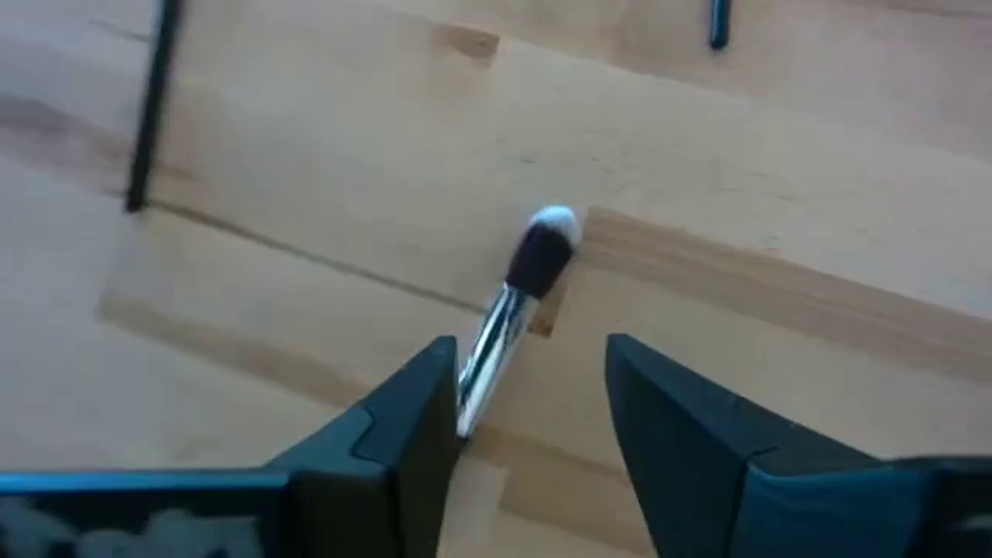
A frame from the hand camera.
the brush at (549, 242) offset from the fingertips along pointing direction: 0.051 metres
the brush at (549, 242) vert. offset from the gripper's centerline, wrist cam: 0.011 metres up
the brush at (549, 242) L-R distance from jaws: 0.006 metres to the right
